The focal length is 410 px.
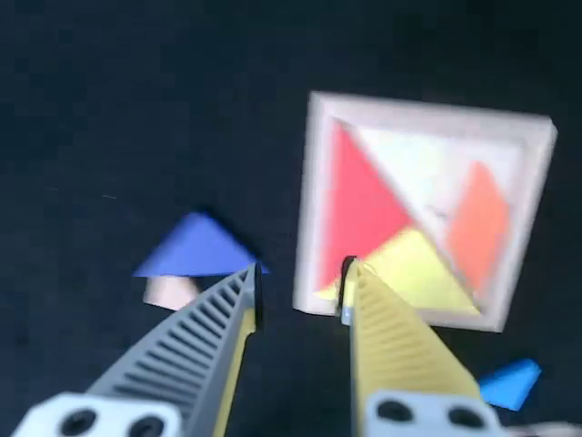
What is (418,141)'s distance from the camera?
0.701 feet

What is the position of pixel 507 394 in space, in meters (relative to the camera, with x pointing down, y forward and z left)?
(0.112, 0.263, -0.139)

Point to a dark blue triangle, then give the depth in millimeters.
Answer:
(195, 248), 223 millimeters

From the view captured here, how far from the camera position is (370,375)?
0.280ft

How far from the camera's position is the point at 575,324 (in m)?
0.254

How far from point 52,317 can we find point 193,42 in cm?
17.7

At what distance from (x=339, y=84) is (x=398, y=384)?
15.6cm

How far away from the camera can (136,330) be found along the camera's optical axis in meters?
0.249

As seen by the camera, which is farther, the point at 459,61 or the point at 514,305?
the point at 514,305

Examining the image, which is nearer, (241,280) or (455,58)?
(241,280)

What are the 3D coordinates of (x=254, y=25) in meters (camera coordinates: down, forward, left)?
(-0.090, 0.193, 0.017)

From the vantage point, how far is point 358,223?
0.228 m

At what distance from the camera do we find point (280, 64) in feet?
0.652

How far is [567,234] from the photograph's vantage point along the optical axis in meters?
0.235

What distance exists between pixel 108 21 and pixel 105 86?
29 millimetres

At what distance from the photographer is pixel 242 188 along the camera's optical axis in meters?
0.220

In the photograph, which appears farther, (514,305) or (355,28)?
(514,305)

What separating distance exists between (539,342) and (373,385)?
0.751 ft
